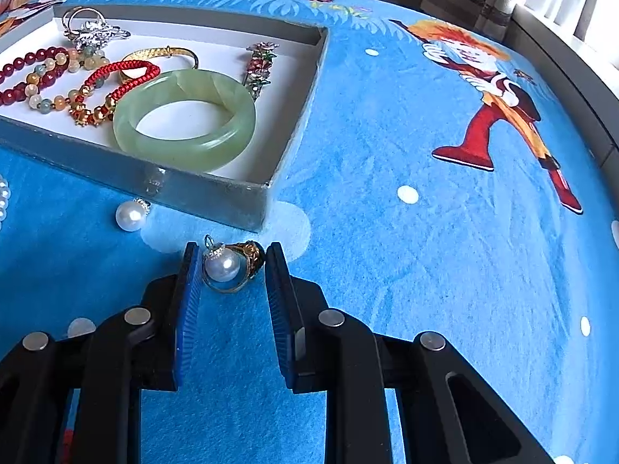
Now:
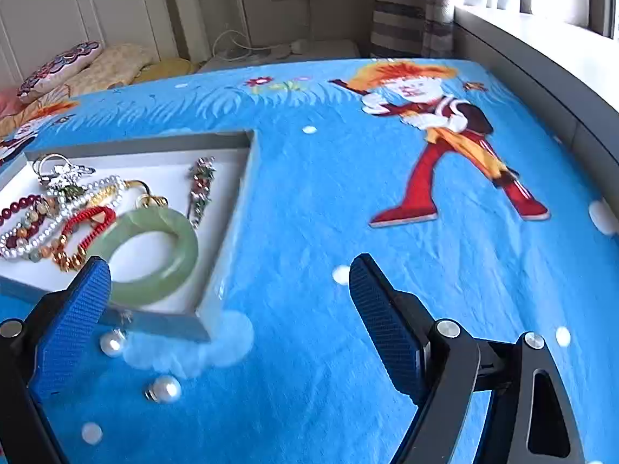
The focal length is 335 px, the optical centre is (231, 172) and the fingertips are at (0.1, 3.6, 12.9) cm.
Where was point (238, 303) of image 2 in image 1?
[293, 195]
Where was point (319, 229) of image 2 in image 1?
[383, 142]
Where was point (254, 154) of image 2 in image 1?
[326, 50]
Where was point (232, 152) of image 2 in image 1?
[296, 45]
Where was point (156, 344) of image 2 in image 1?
[187, 224]
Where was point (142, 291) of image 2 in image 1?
[184, 153]
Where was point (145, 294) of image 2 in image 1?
[187, 157]
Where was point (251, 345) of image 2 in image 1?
[307, 245]
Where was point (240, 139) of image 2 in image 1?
[308, 33]
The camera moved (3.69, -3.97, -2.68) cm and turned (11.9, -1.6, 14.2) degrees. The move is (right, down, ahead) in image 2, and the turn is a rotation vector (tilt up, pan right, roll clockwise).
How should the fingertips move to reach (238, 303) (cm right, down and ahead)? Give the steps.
In image 1: (293, 195)
Lens distortion: small
Without the rotation = (293, 195) rotated by (-11.9, 1.6, -14.2) degrees = (318, 249)
Disparity in x = 318 − 238 = 80 px
Pixels from centre = 318 − 231 = 87 px
Depth = (focal length × move right − pixels from centre × move ahead) ÷ disparity = (335 × 3.69 − 87 × (-2.68)) ÷ 80 = (1236.15 − (-233.16)) ÷ 80 = 1469.31 ÷ 80 = 18.4 cm
Right of the camera ≈ 0.4 cm
Down from the camera ≈ 7.6 cm
From the fingertips = (right, down, depth) − fingertips = (0.4, 7.6, 18.4) − (0.1, 3.6, 12.9) = (0.3, 4.0, 5.5) cm
Between the fingers? no
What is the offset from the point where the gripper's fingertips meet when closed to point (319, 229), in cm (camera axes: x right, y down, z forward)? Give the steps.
In image 1: (383, 142)
Lens distortion: too large to triangulate
Depth ≈ 21.4 cm
Right of the camera ≈ 5.8 cm
Down from the camera ≈ 3.7 cm
From the fingertips = (right, down, depth) − fingertips = (5.8, 3.7, 21.4) − (0.1, 3.6, 12.9) = (5.7, 0.1, 8.5) cm
Between the fingers? no
